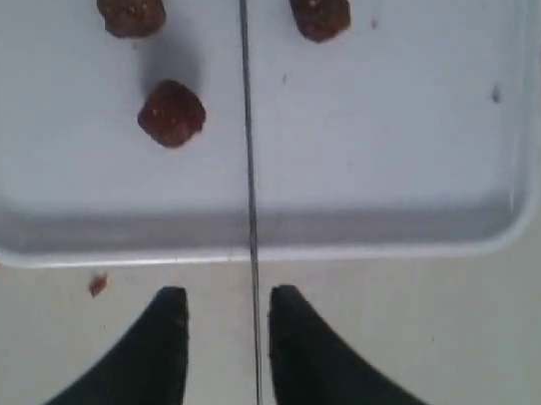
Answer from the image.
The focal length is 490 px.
pre-approach gripper alignment for the metal skewer	0.008 meters to the right / 0.068 meters up
lateral and vertical TCP move to the white tray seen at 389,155	0.077 meters to the right / 0.006 meters up
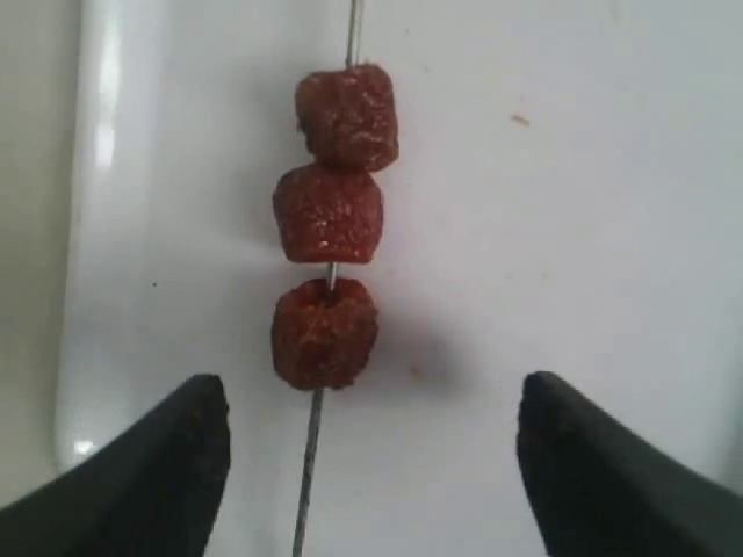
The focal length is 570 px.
pre-approach gripper alignment for the white tray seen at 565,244	0.044 meters to the right / 0.030 meters up
lateral and vertical TCP move to the metal skewer seen at 305,504	0.019 meters to the left / 0.047 meters down
